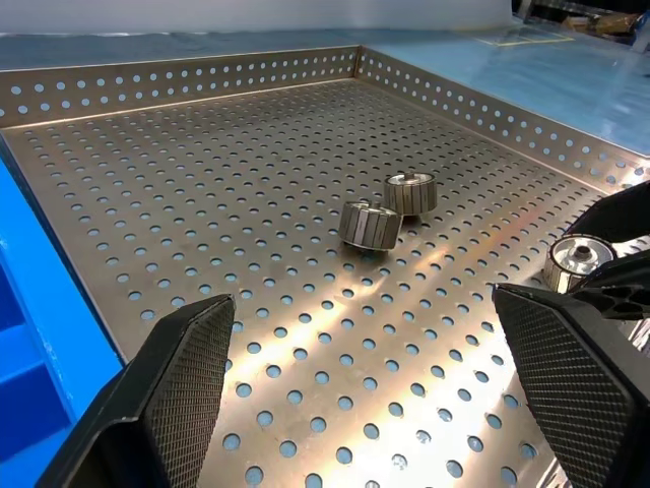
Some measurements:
Range to pixel column 538, row 259, in mm? Just the number.
=> 272
Please verify whether the lens is less than 400 mm from pixel column 104, row 310. Yes or no?
=> yes
Pick the nearer of pixel column 503, row 443 and pixel column 46, row 357.
=> pixel column 46, row 357
Now determine: pixel column 523, row 279 or pixel column 574, row 323, which is farther from the camera?
=> pixel column 523, row 279
What's the z-distance of pixel column 540, row 58 from the camera, in mm? Just the number.
=> 839
What's the distance between pixel column 538, row 259 and pixel column 104, row 310, in mm? Just the number.
=> 264
I need the actual distance from pixel column 574, row 323 to pixel column 46, row 357, not the on-screen one. Give it in mm. Just the number.
=> 126
